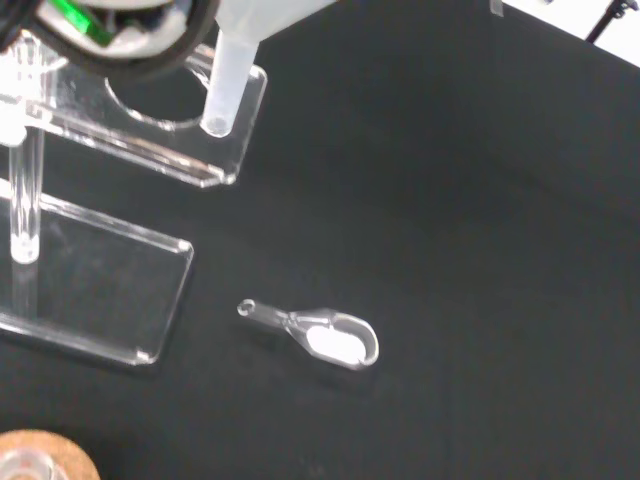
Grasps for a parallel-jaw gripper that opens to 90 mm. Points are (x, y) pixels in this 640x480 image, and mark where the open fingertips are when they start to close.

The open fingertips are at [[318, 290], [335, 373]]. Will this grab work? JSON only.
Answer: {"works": true}

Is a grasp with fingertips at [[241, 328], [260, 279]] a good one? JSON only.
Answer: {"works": false, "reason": "off_balance"}

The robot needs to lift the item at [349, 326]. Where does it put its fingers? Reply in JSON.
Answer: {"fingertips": [[307, 351], [319, 305]]}

